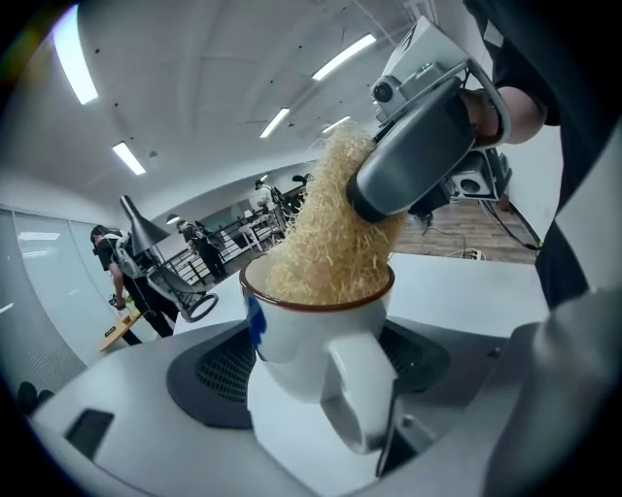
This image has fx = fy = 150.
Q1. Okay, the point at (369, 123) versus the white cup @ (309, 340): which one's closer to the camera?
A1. the white cup @ (309, 340)

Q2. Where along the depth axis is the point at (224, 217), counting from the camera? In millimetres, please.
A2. 4114 mm

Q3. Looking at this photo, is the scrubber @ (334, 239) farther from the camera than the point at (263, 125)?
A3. nope

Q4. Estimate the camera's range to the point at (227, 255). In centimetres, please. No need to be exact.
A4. 406 cm

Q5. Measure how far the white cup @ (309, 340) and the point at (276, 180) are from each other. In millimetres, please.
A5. 5429 mm

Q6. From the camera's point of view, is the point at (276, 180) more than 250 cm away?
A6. yep

